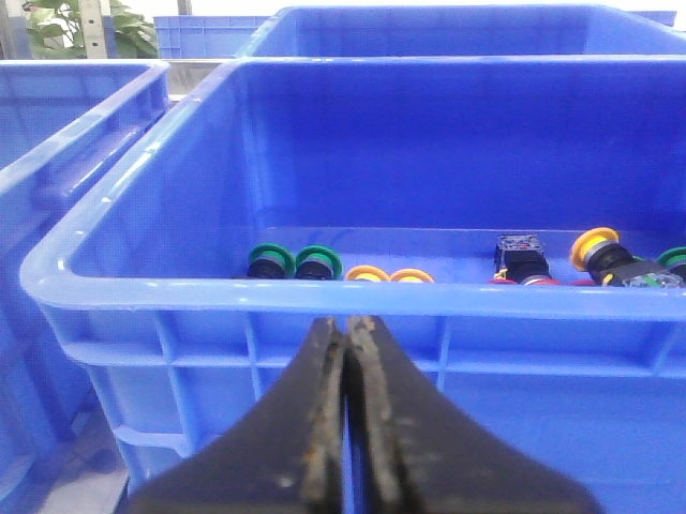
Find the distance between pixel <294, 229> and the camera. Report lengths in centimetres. 50.2 centimeters
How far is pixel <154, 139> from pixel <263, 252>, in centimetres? 15.0 centimeters
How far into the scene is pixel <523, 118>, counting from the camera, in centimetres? 44.7 centimeters
